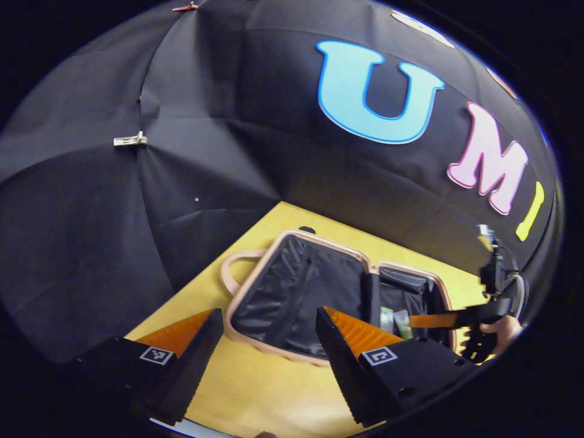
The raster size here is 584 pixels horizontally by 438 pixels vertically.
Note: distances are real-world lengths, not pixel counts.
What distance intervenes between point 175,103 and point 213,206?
0.413 meters

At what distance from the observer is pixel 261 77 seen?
391mm

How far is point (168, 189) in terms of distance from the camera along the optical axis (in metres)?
0.490

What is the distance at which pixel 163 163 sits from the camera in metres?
0.449

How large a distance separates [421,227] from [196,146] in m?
0.778

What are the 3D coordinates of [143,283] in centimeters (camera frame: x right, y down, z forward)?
(-46.2, 23.2, 45.2)

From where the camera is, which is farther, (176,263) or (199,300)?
(176,263)

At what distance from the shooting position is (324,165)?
21.49 inches

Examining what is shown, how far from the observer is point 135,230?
1.395 ft

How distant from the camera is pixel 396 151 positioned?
17.06 inches

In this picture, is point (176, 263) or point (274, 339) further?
point (176, 263)

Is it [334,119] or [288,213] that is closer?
[334,119]

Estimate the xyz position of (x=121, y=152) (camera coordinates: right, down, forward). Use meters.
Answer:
(-0.436, -0.204, 0.335)

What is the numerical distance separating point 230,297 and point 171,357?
0.939 ft

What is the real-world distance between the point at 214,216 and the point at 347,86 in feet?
2.002

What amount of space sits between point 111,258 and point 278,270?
0.468m

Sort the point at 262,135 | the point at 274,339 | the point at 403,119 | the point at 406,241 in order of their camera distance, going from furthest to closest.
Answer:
the point at 406,241 → the point at 262,135 → the point at 403,119 → the point at 274,339

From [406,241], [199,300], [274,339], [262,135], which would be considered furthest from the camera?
[406,241]

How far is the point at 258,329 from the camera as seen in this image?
0.251 metres

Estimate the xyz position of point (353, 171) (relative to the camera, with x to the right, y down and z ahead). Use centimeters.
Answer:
(17.9, -15.4, 52.3)

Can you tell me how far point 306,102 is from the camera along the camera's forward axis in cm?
42.1

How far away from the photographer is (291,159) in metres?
0.568

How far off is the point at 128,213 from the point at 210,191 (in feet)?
0.922
